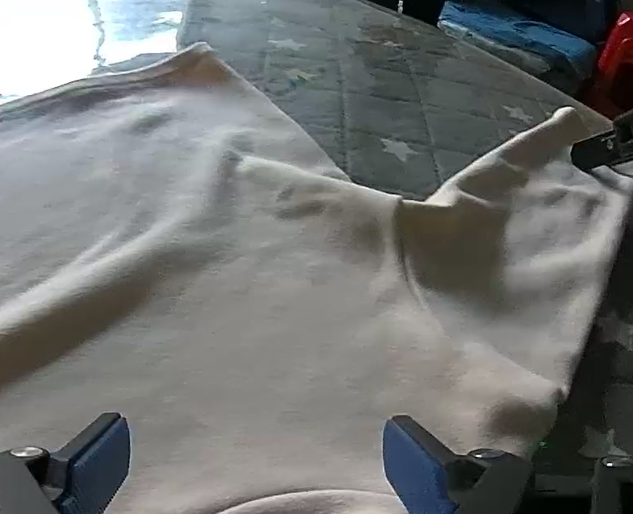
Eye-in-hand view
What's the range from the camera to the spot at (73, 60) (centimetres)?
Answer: ~39.0 centimetres.
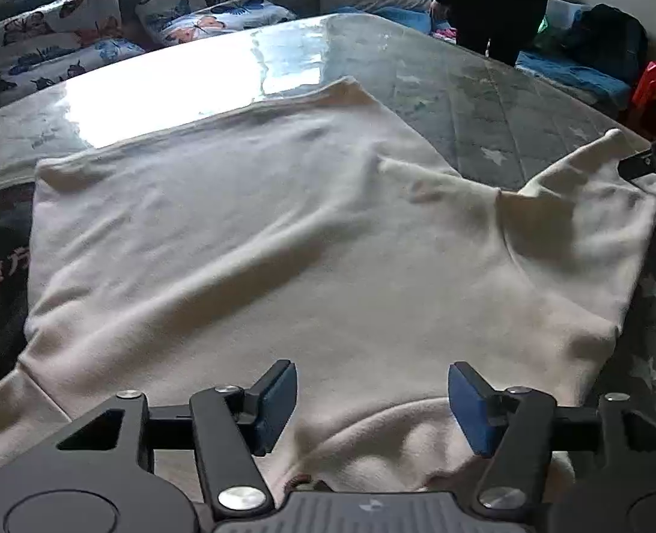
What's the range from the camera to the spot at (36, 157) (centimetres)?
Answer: ~33.2 centimetres.
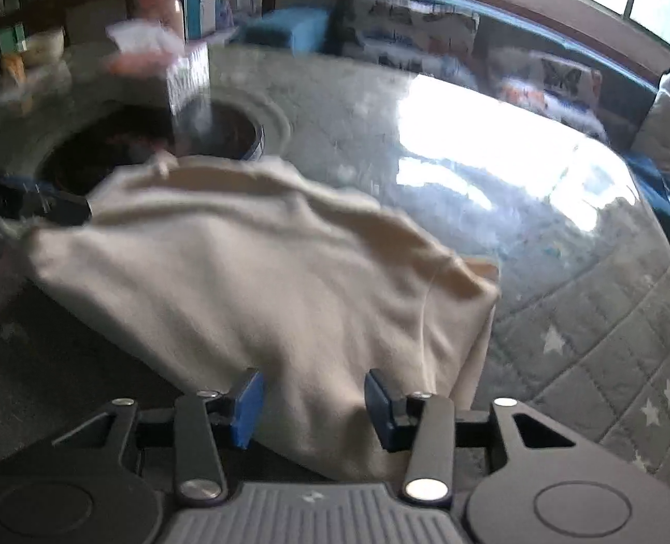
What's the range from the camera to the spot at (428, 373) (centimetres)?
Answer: ~17.5 centimetres.
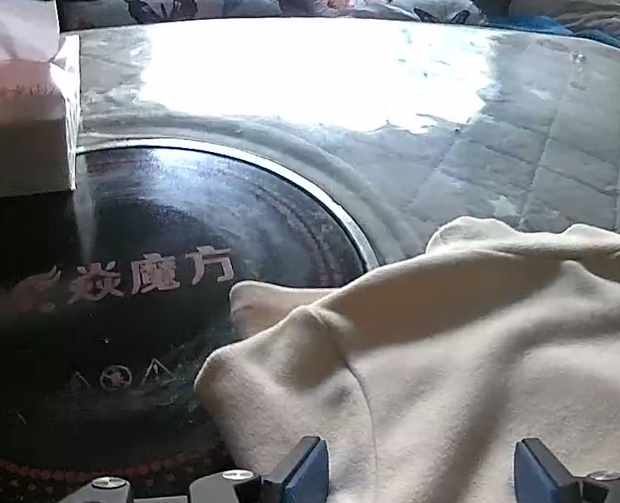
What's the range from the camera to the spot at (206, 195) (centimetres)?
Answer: ~30.3 centimetres.
